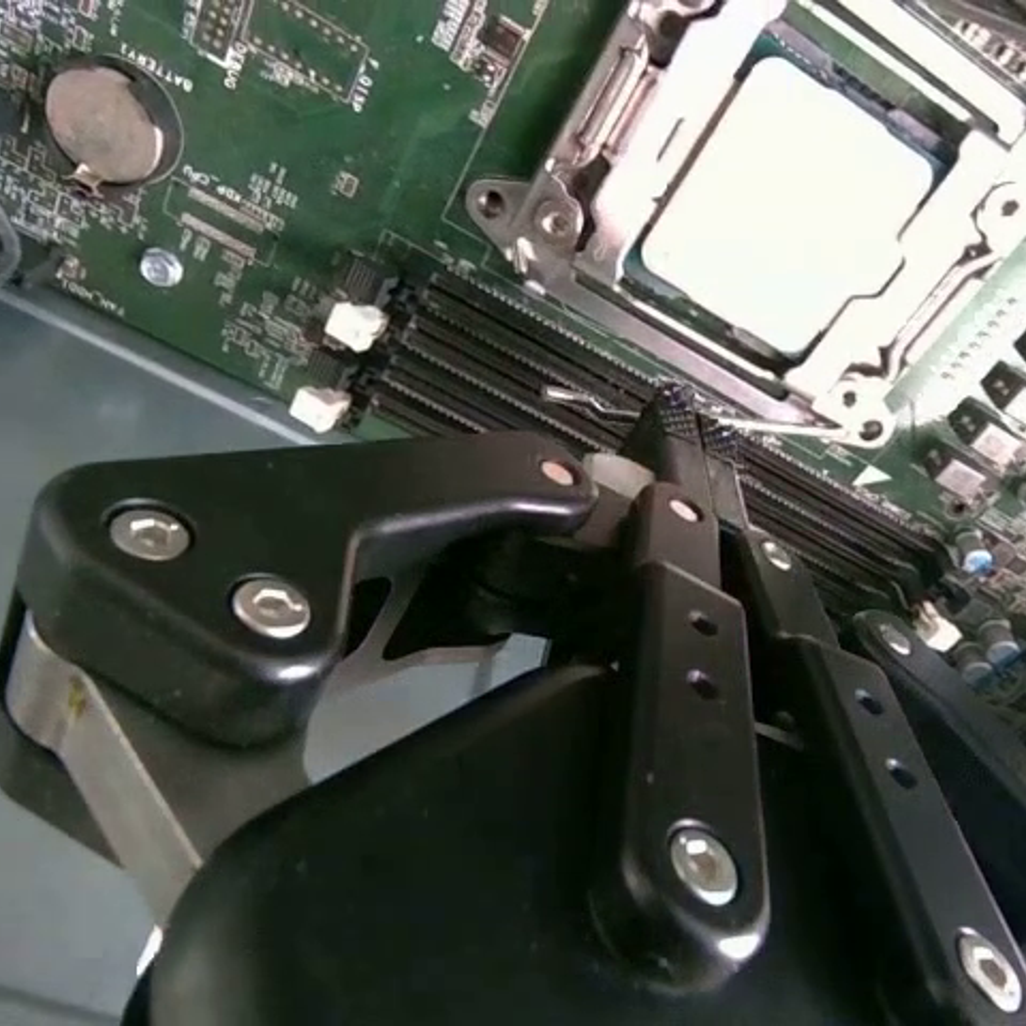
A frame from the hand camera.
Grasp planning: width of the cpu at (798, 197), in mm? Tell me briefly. To grasp the cpu at (798, 197), the gripper must open about 43 mm.
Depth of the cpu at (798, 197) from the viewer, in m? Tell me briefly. Relative to the camera, the cpu at (798, 197) sits at a depth of 0.153 m.
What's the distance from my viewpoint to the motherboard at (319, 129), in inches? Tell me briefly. The motherboard at (319, 129) sits 6.1 in from the camera.
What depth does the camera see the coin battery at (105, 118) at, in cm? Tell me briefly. The coin battery at (105, 118) is at a depth of 15.0 cm.
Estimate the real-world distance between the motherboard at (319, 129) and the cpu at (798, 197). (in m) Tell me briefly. Straight-line distance, the motherboard at (319, 129) to the cpu at (798, 197): 0.089 m.
